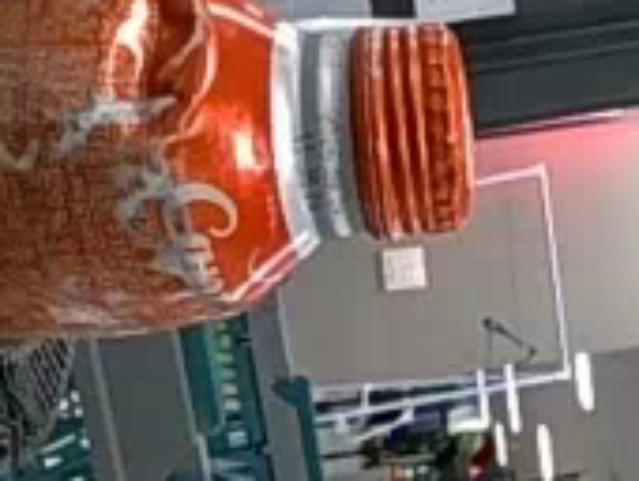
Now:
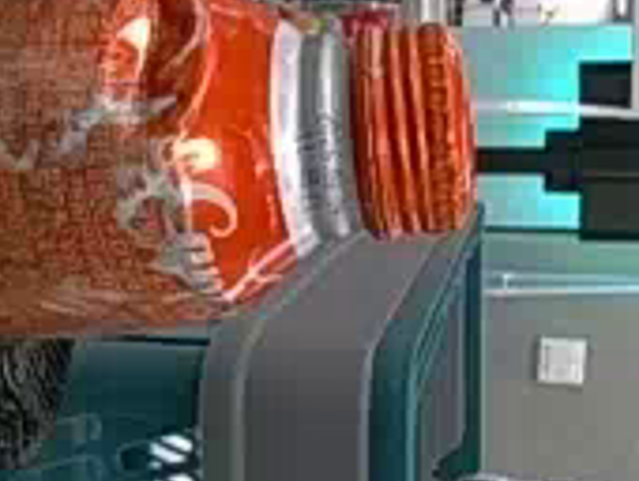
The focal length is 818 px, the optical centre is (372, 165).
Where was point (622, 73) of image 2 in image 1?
out of view
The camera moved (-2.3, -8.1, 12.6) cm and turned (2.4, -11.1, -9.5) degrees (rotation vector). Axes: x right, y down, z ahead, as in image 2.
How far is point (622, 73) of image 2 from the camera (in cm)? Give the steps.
In image 1: out of view, so can't triangulate
Estimated depth ≈ 153.3 cm
